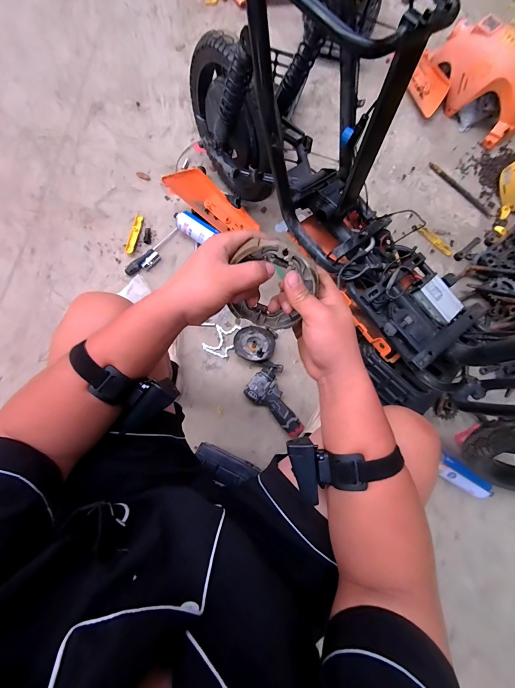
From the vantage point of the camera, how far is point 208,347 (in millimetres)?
933

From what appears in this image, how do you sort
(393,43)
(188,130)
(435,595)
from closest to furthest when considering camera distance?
1. (435,595)
2. (393,43)
3. (188,130)

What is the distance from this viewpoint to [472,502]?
92.1 cm

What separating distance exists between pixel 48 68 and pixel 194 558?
5.793 feet

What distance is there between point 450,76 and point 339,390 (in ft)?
4.851

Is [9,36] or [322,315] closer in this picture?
[322,315]

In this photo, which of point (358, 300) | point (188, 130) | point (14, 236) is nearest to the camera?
point (358, 300)

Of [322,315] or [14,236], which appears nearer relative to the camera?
[322,315]

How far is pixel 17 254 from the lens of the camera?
3.277 feet

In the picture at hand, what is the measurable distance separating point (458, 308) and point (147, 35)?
65.75 inches

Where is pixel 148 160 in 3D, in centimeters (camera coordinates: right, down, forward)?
(-41.2, -69.2, 108.8)

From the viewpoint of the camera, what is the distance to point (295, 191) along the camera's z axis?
0.704 meters

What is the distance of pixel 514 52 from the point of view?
974 millimetres

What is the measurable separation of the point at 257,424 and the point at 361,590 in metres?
0.616

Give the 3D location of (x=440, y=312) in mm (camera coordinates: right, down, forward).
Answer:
(426, -73, 669)

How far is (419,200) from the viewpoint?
1.102 meters

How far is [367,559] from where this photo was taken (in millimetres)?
293

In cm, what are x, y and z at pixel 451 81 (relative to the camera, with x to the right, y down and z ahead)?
(74.1, -99.9, 109.9)

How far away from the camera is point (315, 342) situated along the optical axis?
11.99 inches

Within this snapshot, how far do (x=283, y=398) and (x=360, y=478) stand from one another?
61.7cm

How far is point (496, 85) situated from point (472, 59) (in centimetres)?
13.2

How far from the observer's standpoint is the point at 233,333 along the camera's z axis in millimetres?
944

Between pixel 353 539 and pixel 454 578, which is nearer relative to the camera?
pixel 353 539
